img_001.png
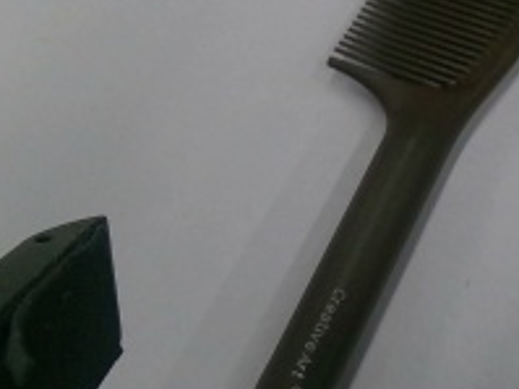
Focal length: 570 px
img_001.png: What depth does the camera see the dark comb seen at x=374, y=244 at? 6in
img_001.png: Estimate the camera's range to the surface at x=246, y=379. 6in
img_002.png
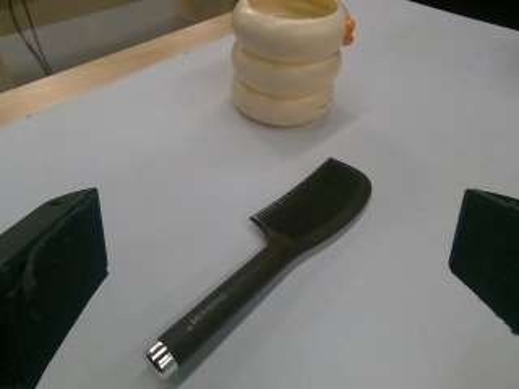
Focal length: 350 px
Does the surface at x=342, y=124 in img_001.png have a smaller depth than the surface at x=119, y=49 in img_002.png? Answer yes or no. yes
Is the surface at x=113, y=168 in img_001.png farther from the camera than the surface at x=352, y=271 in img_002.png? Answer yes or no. no
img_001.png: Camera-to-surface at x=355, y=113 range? 7in
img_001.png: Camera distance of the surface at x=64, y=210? 7in
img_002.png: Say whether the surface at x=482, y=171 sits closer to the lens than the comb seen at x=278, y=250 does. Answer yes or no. no
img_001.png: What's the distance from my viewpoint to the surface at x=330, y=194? 7in
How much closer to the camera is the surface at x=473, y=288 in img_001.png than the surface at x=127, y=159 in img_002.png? 6in
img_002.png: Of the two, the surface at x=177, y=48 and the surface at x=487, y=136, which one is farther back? the surface at x=177, y=48
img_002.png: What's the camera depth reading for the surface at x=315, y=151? 13in
